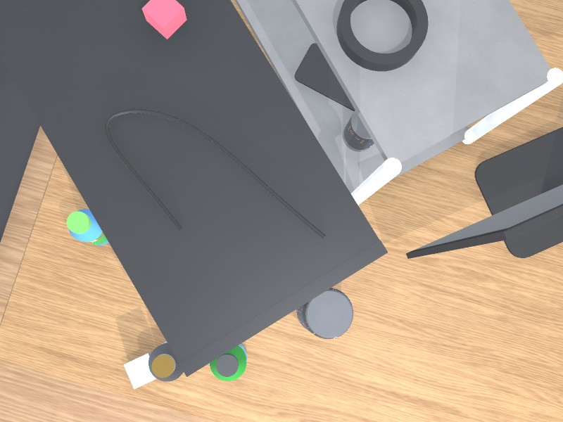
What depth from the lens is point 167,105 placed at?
599mm

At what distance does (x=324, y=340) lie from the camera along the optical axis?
3.374 feet

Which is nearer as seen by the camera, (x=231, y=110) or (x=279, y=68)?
(x=231, y=110)

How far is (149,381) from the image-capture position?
0.970 meters

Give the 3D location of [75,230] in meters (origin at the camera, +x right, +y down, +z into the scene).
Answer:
(-0.282, 0.027, 0.900)

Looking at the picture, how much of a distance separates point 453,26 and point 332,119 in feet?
1.045

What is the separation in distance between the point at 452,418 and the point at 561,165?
1.453 ft

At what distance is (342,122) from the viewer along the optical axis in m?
1.054

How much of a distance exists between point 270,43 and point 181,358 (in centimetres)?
63.7

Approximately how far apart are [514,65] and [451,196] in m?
0.334

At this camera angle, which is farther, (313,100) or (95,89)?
(313,100)

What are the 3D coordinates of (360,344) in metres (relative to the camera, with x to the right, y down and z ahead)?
(0.124, 0.209, 1.030)

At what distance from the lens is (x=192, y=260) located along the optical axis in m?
0.584

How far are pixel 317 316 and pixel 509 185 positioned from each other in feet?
1.339

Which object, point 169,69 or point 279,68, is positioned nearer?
point 169,69

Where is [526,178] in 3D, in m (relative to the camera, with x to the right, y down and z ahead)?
(0.396, -0.053, 1.064)

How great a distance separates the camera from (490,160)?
1.065 metres

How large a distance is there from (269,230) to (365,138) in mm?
410

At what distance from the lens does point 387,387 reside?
3.360ft

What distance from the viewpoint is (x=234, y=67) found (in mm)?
606

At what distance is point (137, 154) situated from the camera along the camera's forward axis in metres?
0.593
